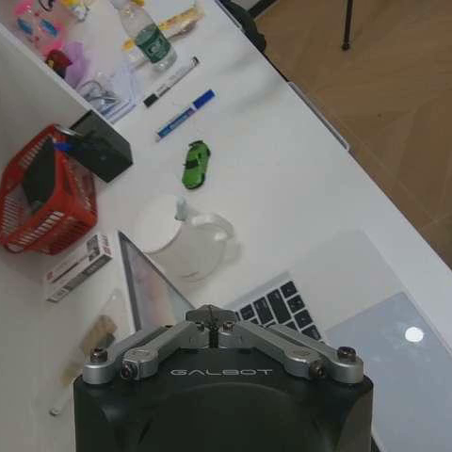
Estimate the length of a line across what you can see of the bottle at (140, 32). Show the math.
Physical size ≈ 5.6 cm
Edges: (132, 39), (154, 22)
Apparent size = √((154 − 132)² + (39 − 22)²) = 28 px
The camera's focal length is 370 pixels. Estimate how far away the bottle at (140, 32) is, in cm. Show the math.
Distance = focal length × physical size ÷ apparent size = 370 × 5.6 ÷ 28 = 74.0 cm
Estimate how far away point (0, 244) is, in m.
0.660
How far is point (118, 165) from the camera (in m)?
0.727
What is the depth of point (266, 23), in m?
2.000
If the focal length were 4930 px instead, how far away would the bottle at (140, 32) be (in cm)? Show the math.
Distance = focal length × physical size ÷ apparent size = 4930 × 5.6 ÷ 28 = 986.0 cm
